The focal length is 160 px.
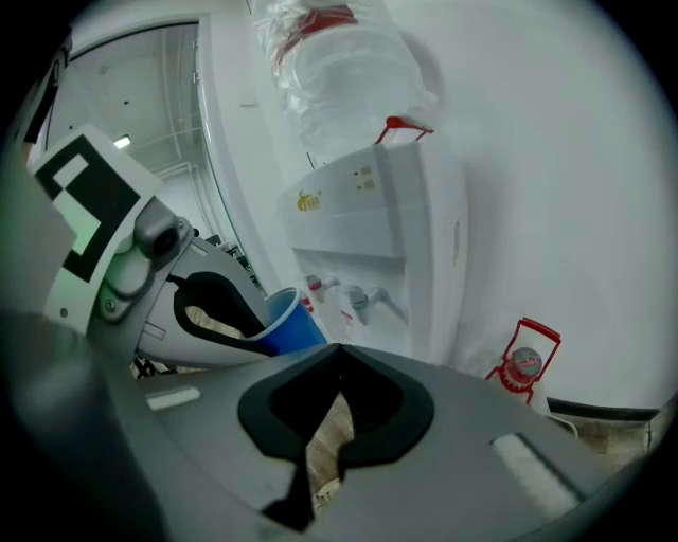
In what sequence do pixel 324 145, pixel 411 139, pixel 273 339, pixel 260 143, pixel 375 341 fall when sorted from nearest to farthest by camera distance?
pixel 273 339 → pixel 411 139 → pixel 324 145 → pixel 375 341 → pixel 260 143

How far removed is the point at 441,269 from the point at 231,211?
790 mm

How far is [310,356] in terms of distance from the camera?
0.083 meters

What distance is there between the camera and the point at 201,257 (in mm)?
95

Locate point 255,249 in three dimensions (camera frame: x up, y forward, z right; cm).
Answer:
(8.8, 71.0, -40.7)

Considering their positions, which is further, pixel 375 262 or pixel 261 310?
pixel 375 262

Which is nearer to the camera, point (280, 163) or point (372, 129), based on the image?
point (372, 129)

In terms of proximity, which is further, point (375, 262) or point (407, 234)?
point (375, 262)

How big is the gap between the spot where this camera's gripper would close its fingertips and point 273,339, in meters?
0.047

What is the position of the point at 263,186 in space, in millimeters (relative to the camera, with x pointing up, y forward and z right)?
(385, 671, -369)

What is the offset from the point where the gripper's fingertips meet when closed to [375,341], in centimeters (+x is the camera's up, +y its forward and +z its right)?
(-10.3, 20.9, 8.0)

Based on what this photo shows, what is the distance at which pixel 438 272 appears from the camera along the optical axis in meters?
0.145

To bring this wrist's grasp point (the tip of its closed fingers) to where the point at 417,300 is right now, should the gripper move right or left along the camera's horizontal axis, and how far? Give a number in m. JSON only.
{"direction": "right", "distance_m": 0.087}

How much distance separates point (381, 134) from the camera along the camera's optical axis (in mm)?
182

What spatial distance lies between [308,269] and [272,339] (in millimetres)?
222

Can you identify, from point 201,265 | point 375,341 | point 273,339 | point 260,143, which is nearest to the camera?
point 201,265

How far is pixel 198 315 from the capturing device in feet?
5.911

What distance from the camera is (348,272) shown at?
0.272 m

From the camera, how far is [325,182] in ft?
0.535

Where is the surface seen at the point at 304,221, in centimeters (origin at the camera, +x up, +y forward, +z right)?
(6.8, 22.9, -5.4)

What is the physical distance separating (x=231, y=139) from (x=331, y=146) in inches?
27.27

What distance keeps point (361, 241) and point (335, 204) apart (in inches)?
1.98

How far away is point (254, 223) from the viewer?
2.246ft

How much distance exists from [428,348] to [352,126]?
316 millimetres

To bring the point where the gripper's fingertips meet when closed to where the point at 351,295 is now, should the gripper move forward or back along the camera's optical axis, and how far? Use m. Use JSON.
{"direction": "forward", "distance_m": 0.096}

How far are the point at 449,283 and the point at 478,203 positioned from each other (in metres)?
0.215

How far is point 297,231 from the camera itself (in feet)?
0.849
